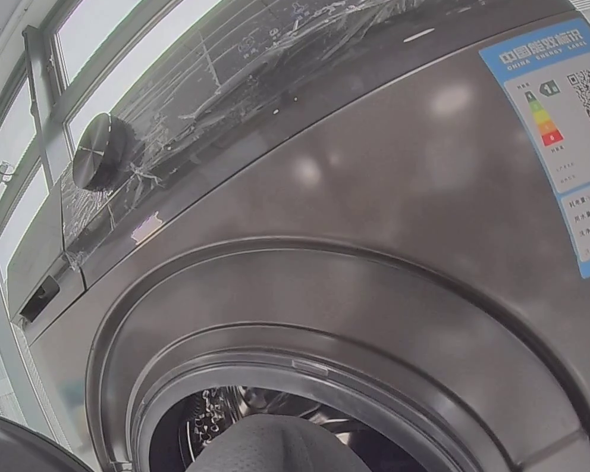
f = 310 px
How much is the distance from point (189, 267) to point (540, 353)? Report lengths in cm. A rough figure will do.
It comes to 20 cm.
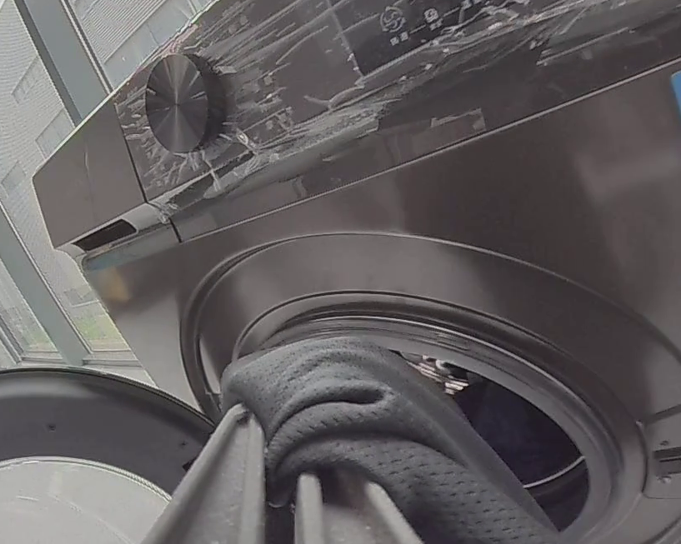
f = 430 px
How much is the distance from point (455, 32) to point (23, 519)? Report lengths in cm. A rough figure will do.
It comes to 51 cm.
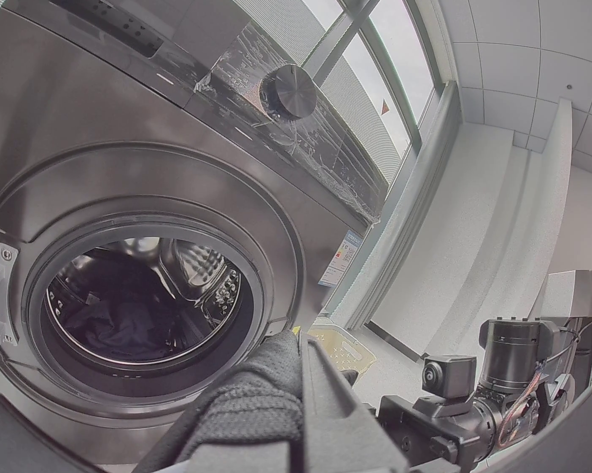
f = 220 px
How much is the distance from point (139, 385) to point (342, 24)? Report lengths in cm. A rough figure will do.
It comes to 167 cm.
